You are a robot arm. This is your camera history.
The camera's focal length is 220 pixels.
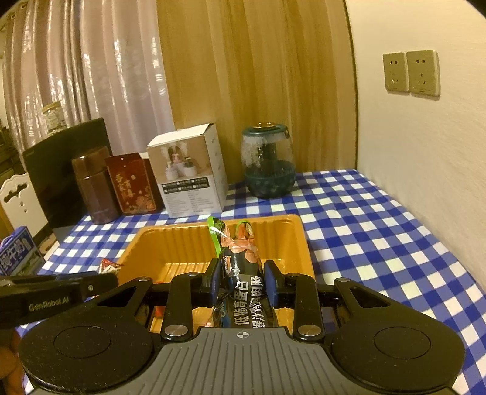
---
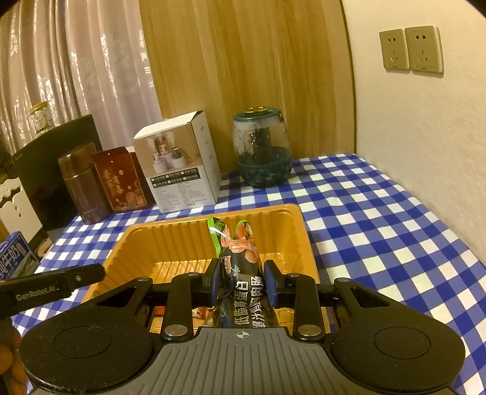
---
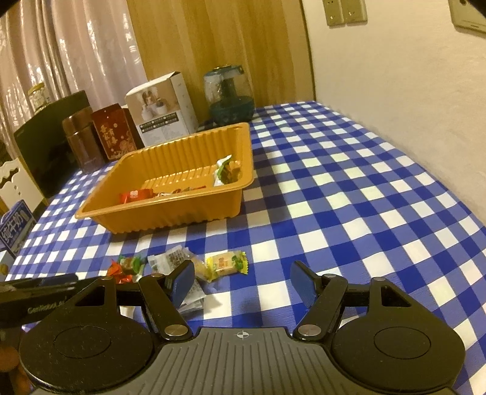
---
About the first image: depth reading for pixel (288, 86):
0.508 m
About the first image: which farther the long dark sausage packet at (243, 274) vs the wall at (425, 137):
the wall
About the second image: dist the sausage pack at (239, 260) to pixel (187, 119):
0.350 m
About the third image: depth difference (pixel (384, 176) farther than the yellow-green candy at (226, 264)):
0.074 m
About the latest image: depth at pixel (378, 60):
0.308 m
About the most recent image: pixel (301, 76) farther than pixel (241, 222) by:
0.325 m
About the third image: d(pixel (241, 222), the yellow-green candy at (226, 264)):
0.076 m
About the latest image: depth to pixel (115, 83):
1.191 m
